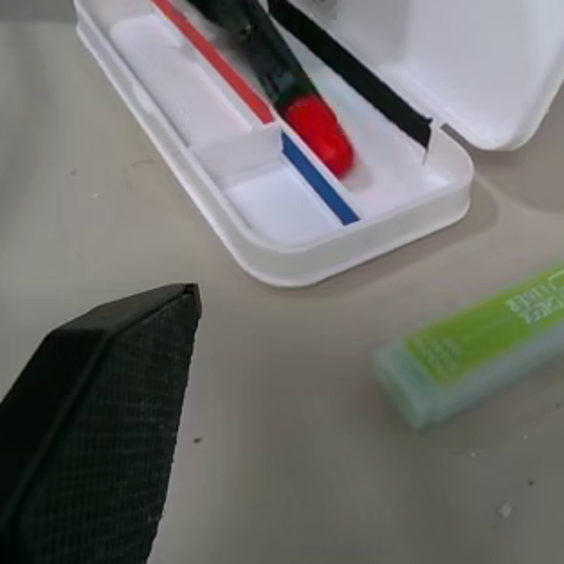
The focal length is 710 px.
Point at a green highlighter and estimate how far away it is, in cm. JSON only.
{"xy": [444, 368], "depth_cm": 18.1}
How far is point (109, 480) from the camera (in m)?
0.069
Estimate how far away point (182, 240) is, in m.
0.235
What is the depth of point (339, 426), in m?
0.186
